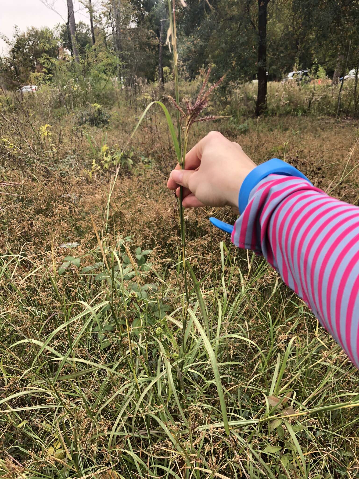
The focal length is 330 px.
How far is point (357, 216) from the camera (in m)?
0.420
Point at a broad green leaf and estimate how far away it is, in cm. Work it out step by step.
Pixel: (215, 370)
Edges: (189, 308), (229, 433)
Size in the image = sqrt((229 - 189)^2 + (433 - 308)^2) = 131 px
Physical size ≈ 23.0 cm
Depth = focal length * physical size / size in the image = 330 * 23.0 / 131 = 57.9 cm
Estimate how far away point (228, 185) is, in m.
0.575
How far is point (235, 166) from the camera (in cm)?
57.3
